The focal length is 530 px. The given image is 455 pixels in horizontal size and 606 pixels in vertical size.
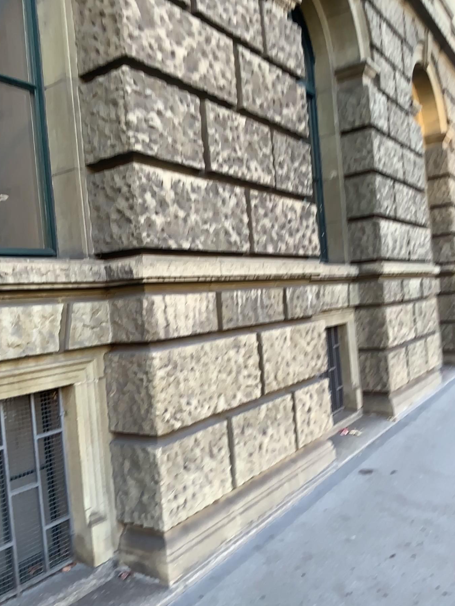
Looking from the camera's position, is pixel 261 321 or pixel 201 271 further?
pixel 261 321

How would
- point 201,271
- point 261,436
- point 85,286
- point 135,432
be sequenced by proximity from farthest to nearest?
point 261,436 > point 201,271 > point 135,432 > point 85,286

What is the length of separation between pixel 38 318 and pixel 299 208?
8.15 ft

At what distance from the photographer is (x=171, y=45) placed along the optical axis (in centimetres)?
314

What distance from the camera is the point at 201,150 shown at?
3.33 meters

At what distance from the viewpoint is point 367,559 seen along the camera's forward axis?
9.78 feet

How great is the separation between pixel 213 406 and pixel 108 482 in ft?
2.45

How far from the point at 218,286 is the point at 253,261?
18.4 inches

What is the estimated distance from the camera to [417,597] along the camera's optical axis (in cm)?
261

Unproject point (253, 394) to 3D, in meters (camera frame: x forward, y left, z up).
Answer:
(3.64, -0.18, -0.62)

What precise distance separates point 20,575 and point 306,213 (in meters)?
3.28

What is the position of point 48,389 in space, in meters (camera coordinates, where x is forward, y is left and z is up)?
(2.89, 0.97, -0.47)

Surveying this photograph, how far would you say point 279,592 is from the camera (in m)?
2.72

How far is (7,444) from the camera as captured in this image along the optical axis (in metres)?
2.63

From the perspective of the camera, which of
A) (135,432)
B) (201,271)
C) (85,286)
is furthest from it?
(201,271)

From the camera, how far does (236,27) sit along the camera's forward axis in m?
3.73

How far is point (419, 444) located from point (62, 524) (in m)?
3.23

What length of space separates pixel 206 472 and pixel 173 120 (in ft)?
6.86

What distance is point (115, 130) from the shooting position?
2.87 m

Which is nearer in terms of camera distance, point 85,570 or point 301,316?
point 85,570

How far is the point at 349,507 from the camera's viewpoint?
366cm

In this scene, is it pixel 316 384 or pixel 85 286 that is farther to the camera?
pixel 316 384

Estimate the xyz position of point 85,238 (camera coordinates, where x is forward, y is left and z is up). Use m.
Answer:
(2.99, 0.80, 0.36)
